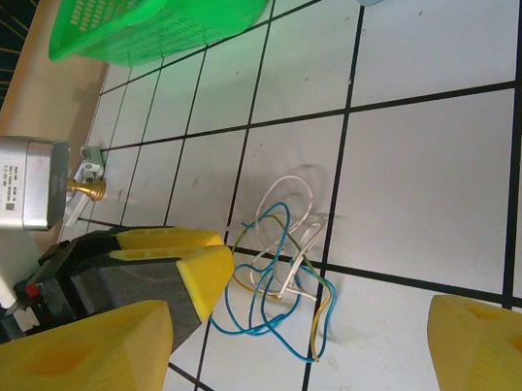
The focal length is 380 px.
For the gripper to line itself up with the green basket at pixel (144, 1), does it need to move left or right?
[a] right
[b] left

b

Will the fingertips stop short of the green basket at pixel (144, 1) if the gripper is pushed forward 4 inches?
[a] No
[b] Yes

b

